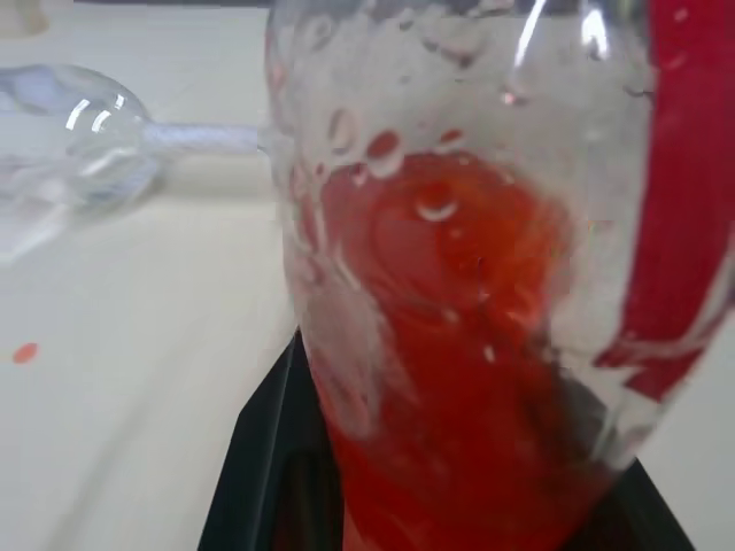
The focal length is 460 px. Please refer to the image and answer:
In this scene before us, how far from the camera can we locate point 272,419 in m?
0.064

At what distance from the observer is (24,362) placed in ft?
0.511

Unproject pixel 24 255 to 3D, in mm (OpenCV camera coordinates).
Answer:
(-152, -10, 197)

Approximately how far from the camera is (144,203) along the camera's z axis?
0.220 metres

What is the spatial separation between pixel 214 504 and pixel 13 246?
199 mm

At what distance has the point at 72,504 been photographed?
12.1 cm

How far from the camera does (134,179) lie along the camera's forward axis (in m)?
0.208

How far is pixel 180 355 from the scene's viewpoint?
0.156m

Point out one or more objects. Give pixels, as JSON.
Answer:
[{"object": "red label strip", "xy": [689, 171]}, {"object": "drink", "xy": [461, 379]}, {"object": "wine glass", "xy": [68, 150]}]

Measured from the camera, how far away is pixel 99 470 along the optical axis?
128mm

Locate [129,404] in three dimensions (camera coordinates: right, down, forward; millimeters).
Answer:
(-76, 40, 142)

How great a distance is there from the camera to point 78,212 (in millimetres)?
216
